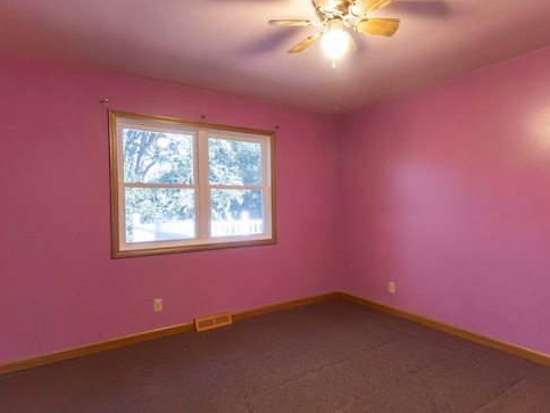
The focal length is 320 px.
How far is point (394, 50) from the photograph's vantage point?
8.04ft

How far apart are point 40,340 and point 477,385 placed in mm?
3355

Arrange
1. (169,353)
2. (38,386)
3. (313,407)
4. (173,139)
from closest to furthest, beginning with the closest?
(313,407) < (38,386) < (169,353) < (173,139)

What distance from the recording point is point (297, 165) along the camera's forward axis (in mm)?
4037

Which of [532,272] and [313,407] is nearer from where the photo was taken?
[313,407]

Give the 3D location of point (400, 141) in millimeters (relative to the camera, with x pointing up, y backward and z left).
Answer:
(723, -3510, -1408)

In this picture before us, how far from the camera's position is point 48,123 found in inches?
107

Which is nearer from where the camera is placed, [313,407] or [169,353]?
[313,407]

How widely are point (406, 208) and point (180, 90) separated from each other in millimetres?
2683

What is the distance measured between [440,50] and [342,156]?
196 centimetres

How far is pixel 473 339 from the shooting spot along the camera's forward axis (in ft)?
9.36

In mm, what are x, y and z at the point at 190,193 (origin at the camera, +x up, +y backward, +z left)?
(131, -3401, 877)

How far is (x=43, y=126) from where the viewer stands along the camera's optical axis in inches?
106

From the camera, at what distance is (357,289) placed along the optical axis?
410 cm

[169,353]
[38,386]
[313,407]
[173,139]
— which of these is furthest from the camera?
[173,139]

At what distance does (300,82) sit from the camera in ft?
10.3

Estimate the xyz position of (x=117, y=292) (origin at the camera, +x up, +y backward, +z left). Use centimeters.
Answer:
(-79, -297, 142)

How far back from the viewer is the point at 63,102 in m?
2.76

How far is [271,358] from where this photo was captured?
265 centimetres

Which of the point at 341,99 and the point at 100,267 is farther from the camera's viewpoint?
the point at 341,99

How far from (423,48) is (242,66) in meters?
1.45

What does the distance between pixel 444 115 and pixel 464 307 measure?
1.87 meters

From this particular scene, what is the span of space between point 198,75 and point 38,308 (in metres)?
2.38
